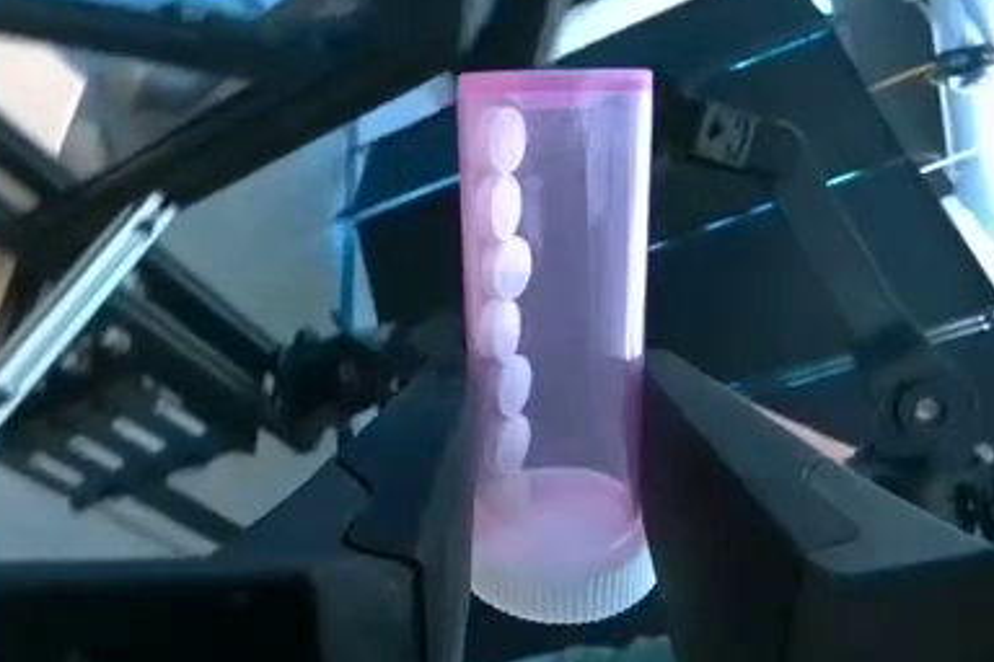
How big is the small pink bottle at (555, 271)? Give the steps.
Actual size: about 6.4 cm
Endpoints: (554, 70), (557, 621)
Apparent size = sqrt((557 - 554)^2 + (621 - 70)^2) = 551 px
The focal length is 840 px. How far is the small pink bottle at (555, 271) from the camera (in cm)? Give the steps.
Distance from the camera = focal length * actual size / apparent size = 840 * 6.4 / 551 = 9.8 cm
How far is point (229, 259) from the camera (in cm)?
218.1
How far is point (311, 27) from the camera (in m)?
0.428
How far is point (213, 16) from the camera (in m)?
0.425
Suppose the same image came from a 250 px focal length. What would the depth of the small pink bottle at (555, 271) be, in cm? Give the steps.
Distance from the camera = focal length * actual size / apparent size = 250 * 6.4 / 551 = 2.9 cm
